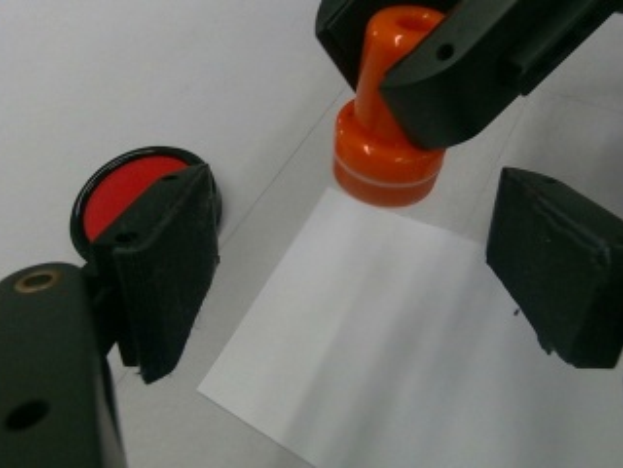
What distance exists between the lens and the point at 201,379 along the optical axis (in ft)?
0.542

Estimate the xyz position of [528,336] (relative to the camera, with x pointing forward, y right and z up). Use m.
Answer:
(0.157, 0.082, -0.039)

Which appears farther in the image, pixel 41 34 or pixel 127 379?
pixel 41 34

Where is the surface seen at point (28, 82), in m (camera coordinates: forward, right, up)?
(0.278, -0.183, 0.098)

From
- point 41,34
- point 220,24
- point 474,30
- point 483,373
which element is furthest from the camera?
point 41,34

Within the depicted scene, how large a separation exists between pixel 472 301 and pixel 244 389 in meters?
0.095

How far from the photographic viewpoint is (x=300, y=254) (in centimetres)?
18.7

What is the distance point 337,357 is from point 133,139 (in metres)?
0.167

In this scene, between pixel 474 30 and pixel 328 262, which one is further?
pixel 328 262

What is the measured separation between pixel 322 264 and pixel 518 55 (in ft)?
0.410

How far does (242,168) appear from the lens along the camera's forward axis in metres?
0.217

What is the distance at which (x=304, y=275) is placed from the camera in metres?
0.182

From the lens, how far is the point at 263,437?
151 mm

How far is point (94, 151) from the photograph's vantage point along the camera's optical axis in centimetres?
23.7

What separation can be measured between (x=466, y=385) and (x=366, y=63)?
0.396 ft

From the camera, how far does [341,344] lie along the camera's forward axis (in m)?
0.165

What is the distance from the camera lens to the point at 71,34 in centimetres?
30.2
